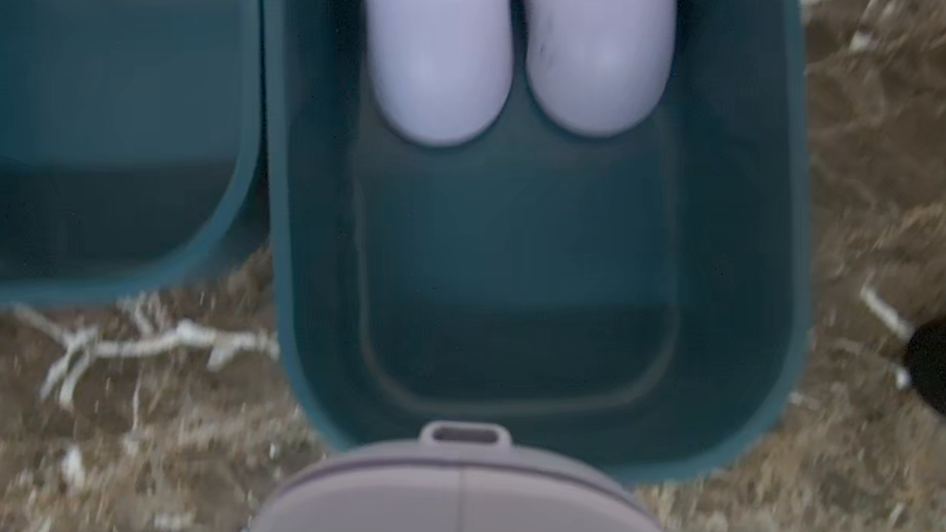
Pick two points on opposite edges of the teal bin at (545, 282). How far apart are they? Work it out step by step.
Actual span ≈ 16.4 cm
Opposite edges: (269, 179), (806, 179)
Span in the image = 806 - 269 = 537 px
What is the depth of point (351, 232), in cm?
21.9
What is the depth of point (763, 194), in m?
0.18
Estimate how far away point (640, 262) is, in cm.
22.4
